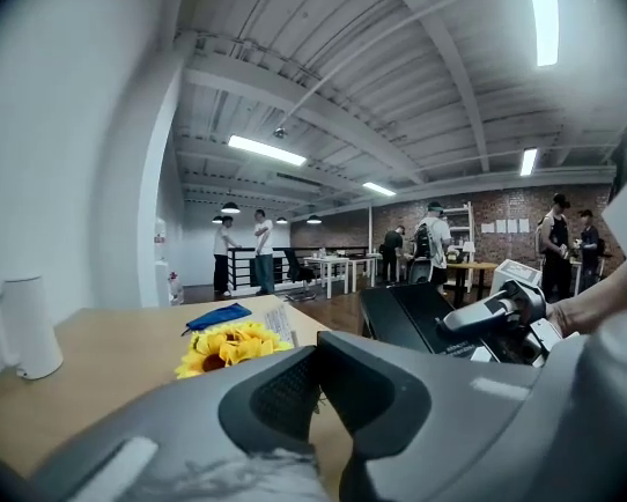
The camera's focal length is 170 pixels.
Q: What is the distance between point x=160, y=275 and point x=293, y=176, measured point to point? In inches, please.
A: 141.9 inches
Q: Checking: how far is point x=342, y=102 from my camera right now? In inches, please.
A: 74.9 inches
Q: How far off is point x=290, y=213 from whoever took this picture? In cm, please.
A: 590.1 centimeters
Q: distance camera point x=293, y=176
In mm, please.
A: 4121 millimeters
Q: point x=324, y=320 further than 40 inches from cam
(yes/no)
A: Yes
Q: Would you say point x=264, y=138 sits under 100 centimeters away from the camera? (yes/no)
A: No
